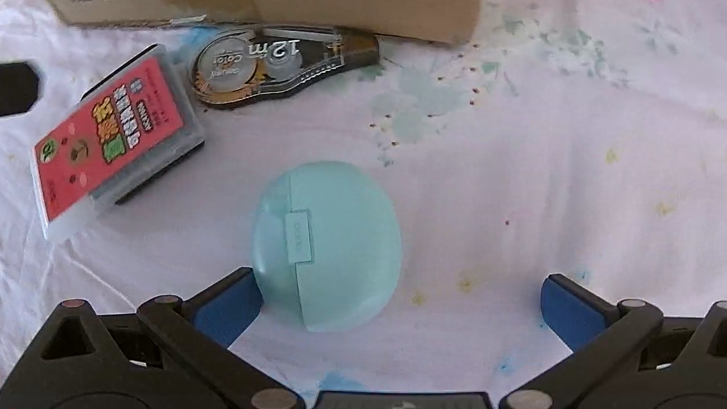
vertically in the picture, does the pale turquoise case located at column 328, row 241 go down or up to reach the red-labelled card box located at column 116, row 137? -> up
Compared with the red-labelled card box located at column 116, row 137, which side is the pale turquoise case located at column 328, row 241 on in the image, left or right? -> right
In this gripper camera view, is the pale turquoise case located at column 328, row 241 narrow enough to fit between fingers that open to 10 centimeters? -> yes
